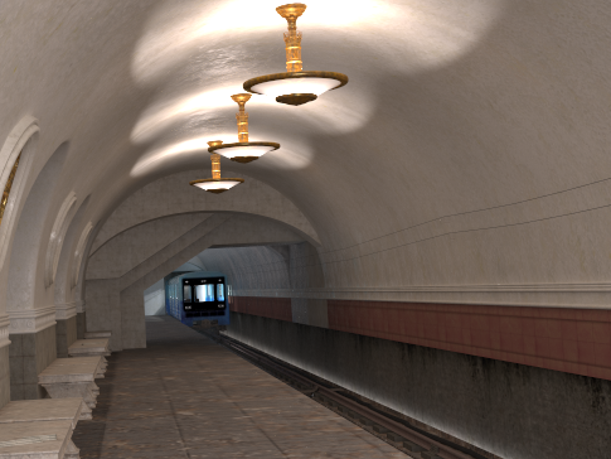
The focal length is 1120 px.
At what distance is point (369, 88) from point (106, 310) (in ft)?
45.5

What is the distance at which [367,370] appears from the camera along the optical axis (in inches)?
888

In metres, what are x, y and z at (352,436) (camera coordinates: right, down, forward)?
(0.40, 1.81, 9.95)

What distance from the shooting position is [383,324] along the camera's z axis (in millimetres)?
20460

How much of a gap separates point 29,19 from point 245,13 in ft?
15.7

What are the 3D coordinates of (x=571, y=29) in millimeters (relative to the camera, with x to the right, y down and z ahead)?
(2119, -1604, 9153)

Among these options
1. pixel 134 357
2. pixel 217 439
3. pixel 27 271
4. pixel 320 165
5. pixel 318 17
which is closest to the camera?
pixel 217 439

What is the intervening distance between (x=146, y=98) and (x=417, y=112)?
3269 millimetres

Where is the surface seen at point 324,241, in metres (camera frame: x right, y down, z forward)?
(0.40, 0.26, 24.78)

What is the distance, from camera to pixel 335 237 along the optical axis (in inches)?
921

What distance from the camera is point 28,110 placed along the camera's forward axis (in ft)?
24.9

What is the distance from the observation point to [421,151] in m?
14.8

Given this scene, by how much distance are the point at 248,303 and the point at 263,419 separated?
31505 mm

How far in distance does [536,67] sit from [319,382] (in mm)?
17073

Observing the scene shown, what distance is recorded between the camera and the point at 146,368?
19603 mm

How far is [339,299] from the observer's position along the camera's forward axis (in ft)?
80.0

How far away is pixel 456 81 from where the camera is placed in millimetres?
11843

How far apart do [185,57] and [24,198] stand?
120 inches

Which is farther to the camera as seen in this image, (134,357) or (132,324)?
(132,324)

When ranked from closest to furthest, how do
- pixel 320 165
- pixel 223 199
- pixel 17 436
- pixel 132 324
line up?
pixel 17 436 < pixel 320 165 < pixel 223 199 < pixel 132 324

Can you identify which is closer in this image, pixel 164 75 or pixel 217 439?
pixel 217 439

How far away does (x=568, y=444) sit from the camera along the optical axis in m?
12.5

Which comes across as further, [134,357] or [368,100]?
[134,357]
